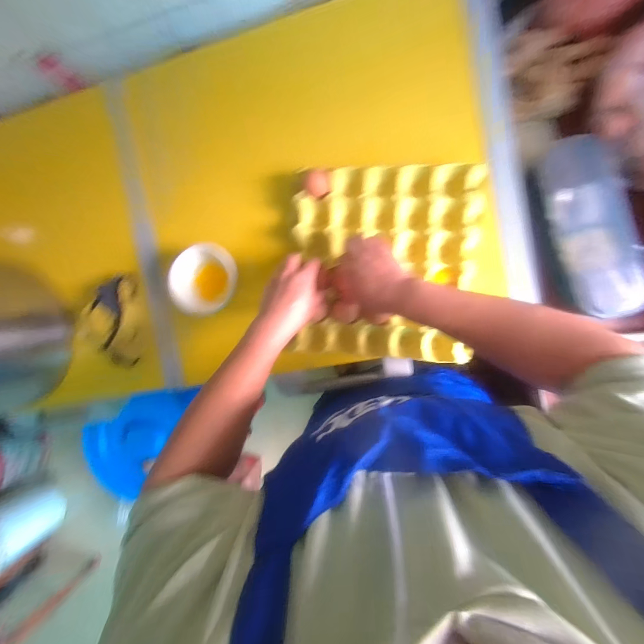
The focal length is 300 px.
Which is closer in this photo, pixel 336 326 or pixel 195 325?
pixel 336 326

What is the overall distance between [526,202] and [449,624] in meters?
0.522

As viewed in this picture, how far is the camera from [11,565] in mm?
1497

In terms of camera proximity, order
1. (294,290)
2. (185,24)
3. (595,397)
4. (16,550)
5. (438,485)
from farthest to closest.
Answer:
(16,550), (185,24), (294,290), (595,397), (438,485)

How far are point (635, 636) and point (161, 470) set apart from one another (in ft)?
1.150

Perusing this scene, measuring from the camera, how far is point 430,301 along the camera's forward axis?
0.360 metres

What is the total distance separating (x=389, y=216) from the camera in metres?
0.469

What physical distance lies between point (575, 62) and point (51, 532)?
8.921ft

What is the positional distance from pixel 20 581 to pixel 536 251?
2631mm

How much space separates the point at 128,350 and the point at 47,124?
499 millimetres

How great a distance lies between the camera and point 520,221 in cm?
46.9

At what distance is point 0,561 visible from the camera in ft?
4.773

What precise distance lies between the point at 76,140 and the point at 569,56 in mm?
938

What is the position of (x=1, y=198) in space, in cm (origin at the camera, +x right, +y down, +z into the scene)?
(-64.7, -25.0, 61.3)

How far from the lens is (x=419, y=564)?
0.170 metres

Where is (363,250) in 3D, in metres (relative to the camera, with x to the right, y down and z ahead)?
(0.056, -0.097, 0.410)

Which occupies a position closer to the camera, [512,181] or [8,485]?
[512,181]

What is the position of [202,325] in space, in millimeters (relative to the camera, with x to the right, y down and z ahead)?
(-244, 6, 619)

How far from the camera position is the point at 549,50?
464 mm

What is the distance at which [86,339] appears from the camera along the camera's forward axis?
0.582 metres

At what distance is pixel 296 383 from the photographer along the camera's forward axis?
622 mm

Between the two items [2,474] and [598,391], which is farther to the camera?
[2,474]

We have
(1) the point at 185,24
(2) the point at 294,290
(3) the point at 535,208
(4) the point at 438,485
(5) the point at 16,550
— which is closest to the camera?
(4) the point at 438,485
